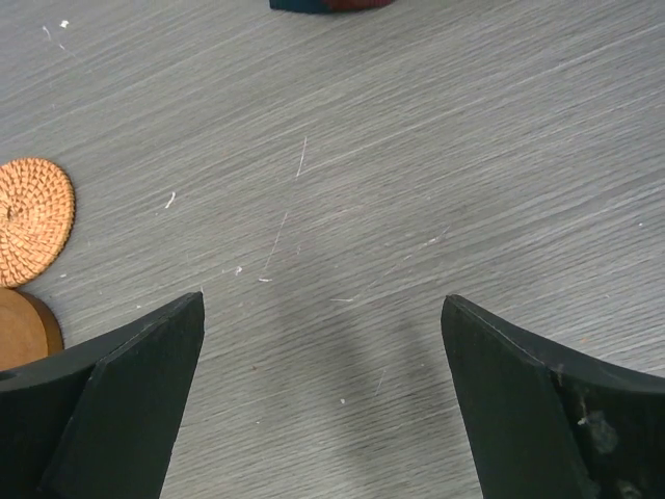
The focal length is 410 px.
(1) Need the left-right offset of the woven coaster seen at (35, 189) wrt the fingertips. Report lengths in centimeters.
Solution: Maybe 20.7 centimeters to the left.
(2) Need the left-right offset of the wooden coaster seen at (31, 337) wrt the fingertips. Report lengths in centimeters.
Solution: Maybe 18.0 centimeters to the left.
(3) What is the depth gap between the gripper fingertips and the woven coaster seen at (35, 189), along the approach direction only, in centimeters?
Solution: Estimated 13.9 centimeters.
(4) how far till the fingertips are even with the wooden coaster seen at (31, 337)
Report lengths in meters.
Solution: About 0.038 meters.
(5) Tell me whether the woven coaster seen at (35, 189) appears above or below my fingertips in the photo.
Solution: In the photo, the woven coaster seen at (35, 189) is above the fingertips.
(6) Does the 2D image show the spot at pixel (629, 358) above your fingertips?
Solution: No.
